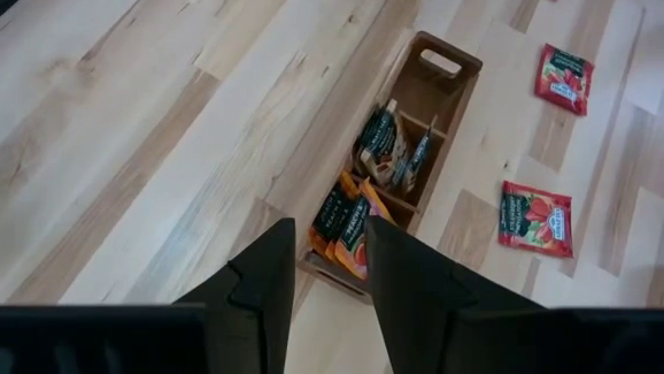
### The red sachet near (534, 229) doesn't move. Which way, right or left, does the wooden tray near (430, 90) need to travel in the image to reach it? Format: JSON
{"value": "right"}

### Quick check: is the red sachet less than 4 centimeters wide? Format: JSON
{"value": false}

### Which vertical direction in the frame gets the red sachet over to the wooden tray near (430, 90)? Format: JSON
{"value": "up"}

